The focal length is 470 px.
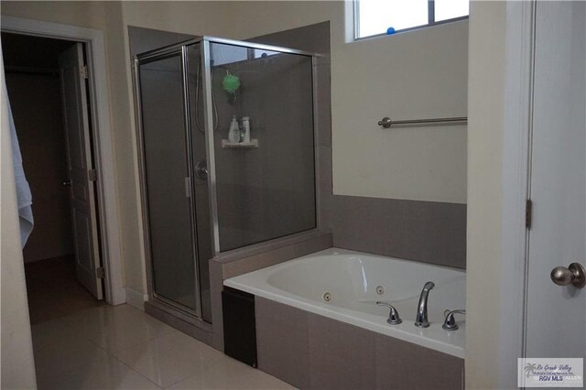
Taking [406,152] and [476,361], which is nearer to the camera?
[476,361]

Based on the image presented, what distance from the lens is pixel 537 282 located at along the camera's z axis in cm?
141

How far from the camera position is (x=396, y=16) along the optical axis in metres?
2.95

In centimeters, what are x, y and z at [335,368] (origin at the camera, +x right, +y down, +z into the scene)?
(19, 79, 214)

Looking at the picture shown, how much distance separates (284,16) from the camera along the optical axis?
343 centimetres

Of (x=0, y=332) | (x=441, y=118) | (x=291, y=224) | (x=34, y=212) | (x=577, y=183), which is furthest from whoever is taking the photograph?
(x=34, y=212)

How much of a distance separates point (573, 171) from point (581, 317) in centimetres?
42

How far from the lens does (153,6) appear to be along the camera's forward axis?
341 cm

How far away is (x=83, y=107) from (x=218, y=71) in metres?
1.29

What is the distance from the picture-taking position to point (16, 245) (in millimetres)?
1697

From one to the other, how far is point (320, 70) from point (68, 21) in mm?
1796

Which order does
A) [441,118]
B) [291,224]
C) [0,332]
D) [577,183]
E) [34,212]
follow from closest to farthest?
[577,183]
[0,332]
[441,118]
[291,224]
[34,212]

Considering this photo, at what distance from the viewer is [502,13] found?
4.41ft

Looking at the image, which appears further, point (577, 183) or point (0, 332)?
point (0, 332)

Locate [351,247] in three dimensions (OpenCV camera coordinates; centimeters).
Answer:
(40, 36, 324)

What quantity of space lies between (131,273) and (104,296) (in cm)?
37

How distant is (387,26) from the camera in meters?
2.98

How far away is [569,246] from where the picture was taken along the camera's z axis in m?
1.37

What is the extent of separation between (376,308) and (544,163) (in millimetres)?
1691

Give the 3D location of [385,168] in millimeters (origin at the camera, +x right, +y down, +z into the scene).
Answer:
(592, -166, 2992)

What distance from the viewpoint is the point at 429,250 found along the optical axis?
284cm

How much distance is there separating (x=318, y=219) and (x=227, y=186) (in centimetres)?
78

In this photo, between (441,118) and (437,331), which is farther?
(441,118)
